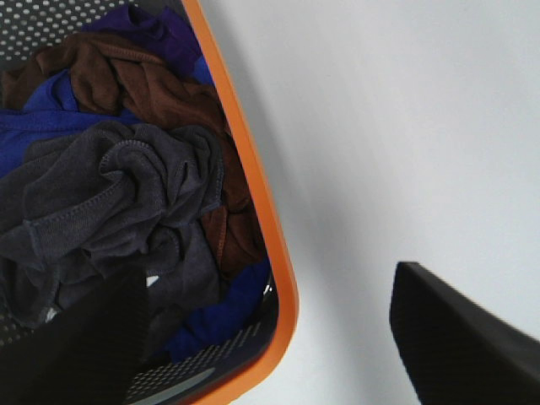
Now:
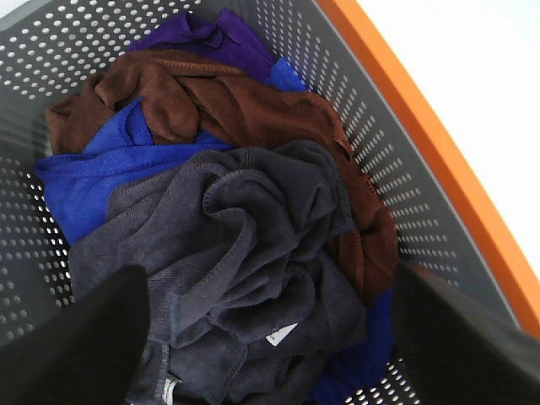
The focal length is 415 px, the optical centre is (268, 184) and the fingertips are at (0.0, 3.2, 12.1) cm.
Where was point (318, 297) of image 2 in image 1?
[182, 259]
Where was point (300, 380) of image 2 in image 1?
[158, 328]
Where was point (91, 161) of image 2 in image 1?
[22, 117]
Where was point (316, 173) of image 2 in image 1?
[185, 151]
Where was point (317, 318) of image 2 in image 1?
[176, 276]
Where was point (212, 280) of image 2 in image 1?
[71, 220]
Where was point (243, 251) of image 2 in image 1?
[108, 205]
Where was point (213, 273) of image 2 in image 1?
[69, 214]
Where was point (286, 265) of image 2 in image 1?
[155, 226]
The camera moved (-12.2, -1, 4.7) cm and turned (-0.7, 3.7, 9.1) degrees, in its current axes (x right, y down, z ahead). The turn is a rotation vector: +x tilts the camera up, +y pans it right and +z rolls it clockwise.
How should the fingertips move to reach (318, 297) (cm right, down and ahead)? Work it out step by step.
Same point in image 1: (182, 259)
Lens distortion: small
Without the rotation = (182, 259) rotated by (0.7, -3.7, -9.1) degrees = (167, 270)
Shift in x = 167 - 318 = -151 px
Pixels from centre = 167 - 268 = -101 px
Depth = (focal length × move right - pixels from centre × move ahead) / shift = (415 × (-12.2) - (-101) × 4.7) / (-151) = (-5063 - (-474.7)) / (-151) = -4588.3 / (-151) = 30.4 cm
Right of the camera = (x - centre x) × depth / focal length = (318 - 268) × 30.4 / 415 = 3.7 cm
Down from the camera = (y - centre y) × depth / focal length = (297 - 184) × 30.4 / 415 = 8.3 cm
Offset = (right, down, depth) - fingertips = (3.7, 8.3, 30.4) - (0.0, 3.2, 12.1) = (3.7, 5.1, 18.3) cm
Between the fingers? no
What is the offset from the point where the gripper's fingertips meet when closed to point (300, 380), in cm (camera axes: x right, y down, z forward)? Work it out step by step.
Same point in image 1: (158, 328)
Lens distortion: small
Without the rotation = (158, 328) rotated by (0.7, -3.7, -9.1) degrees = (154, 343)
Shift in x = 154 - 300 = -146 px
Pixels from centre = 154 - 268 = -114 px
Depth = (focal length × move right - pixels from centre × move ahead) / shift = (415 × (-12.2) - (-114) × 4.7) / (-146) = (-5063 - (-535.8)) / (-146) = -4527.2 / (-146) = 31.0 cm
Right of the camera = (x - centre x) × depth / focal length = (300 - 268) × 31.0 / 415 = 2.4 cm
Down from the camera = (y - centre y) × depth / focal length = (380 - 184) × 31.0 / 415 = 14.6 cm
Offset = (right, down, depth) - fingertips = (2.4, 14.6, 31.0) - (0.0, 3.2, 12.1) = (2.4, 11.4, 18.9) cm
Between the fingers? no
